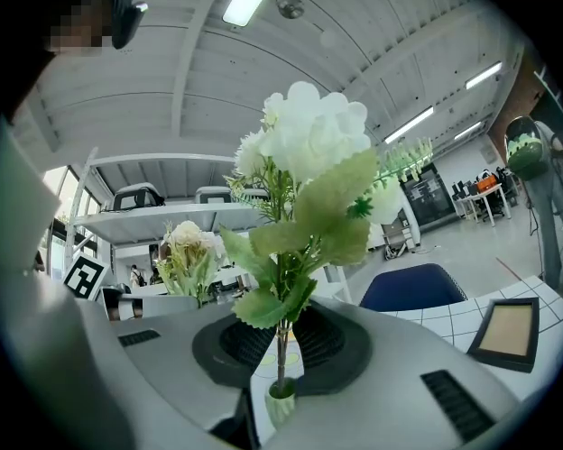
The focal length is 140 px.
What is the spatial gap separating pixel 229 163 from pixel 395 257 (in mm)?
4676

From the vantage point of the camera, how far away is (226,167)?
1078mm

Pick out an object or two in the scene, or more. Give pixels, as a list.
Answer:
- vase (281,405)

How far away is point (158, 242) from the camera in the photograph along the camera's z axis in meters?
1.00

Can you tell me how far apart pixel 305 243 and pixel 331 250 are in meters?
0.02

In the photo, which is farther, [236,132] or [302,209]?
[236,132]

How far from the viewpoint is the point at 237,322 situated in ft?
0.20

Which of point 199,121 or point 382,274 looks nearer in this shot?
point 382,274

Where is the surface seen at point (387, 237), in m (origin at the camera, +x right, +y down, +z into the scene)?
(3.479, 0.414, 3.769)

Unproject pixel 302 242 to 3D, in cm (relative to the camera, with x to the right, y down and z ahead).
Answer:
(1.2, 0.9, 7.4)

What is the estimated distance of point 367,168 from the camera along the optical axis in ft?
0.20

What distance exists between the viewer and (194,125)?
139.0 cm

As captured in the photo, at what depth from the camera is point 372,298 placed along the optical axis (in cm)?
42.6

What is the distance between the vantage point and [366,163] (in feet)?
0.20

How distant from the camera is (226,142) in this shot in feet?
5.80

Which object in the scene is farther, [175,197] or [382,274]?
[175,197]

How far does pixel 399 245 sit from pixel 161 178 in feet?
17.39

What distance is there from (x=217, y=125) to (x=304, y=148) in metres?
2.18
